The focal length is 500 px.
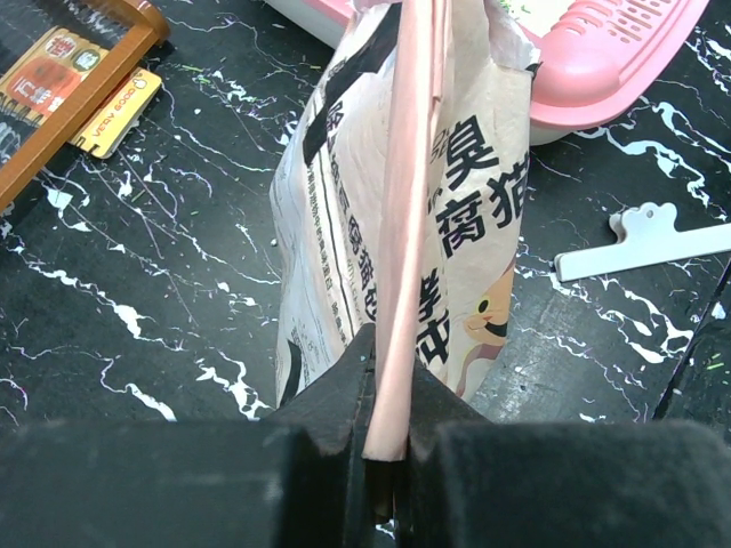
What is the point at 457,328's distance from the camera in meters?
0.23

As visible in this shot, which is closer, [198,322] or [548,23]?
[198,322]

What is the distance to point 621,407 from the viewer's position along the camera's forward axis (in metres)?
0.34

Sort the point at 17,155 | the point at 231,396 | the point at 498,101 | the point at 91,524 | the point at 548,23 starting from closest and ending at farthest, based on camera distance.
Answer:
the point at 91,524 < the point at 498,101 < the point at 231,396 < the point at 17,155 < the point at 548,23

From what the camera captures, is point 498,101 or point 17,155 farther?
point 17,155

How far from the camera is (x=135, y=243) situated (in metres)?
0.37

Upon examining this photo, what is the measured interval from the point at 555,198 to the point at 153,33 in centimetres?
33.9

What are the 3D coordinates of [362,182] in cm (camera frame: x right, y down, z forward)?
(-0.1, -2.9, 15.5)

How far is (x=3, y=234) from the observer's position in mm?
371

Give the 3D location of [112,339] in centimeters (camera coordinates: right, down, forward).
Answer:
(-17.5, 4.6, 35.1)

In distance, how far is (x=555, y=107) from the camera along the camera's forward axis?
1.006 feet

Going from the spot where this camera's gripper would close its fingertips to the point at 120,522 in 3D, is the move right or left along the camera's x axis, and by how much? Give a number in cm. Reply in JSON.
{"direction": "left", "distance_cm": 2.0}

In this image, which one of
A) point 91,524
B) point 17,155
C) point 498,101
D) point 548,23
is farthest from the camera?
point 548,23

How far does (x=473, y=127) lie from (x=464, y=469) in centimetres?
16.2

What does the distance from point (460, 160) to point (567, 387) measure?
0.23m

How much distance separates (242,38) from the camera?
0.42 meters

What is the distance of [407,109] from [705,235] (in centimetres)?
36.9

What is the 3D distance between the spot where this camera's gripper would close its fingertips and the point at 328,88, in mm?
95

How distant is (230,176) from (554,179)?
25.3cm

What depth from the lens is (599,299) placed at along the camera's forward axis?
359 mm

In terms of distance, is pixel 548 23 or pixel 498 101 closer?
pixel 498 101

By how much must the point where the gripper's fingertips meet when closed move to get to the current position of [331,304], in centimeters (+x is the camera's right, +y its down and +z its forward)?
(-1.7, -0.8, 2.6)

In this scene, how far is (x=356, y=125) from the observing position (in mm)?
161

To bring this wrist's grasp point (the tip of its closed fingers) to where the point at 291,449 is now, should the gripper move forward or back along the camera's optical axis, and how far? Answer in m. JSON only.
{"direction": "back", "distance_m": 0.113}

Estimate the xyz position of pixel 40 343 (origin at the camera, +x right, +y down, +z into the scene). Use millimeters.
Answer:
(-224, 48, 350)

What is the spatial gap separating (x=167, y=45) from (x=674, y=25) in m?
0.38

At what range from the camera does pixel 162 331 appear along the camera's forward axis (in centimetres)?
35.2
